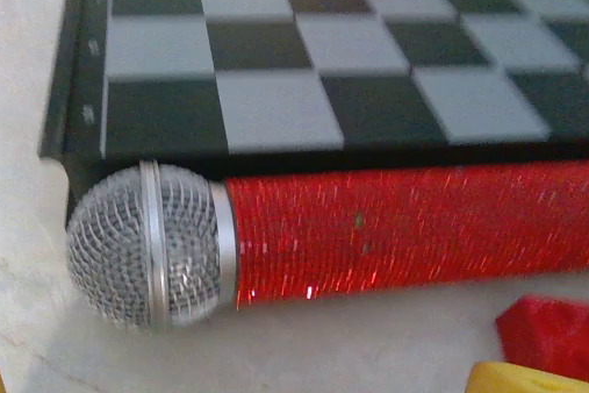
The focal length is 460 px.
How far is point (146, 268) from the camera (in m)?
0.118
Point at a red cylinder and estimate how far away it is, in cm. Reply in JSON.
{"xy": [349, 233], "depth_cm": 13.3}
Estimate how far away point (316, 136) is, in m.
0.155
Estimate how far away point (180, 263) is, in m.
0.122
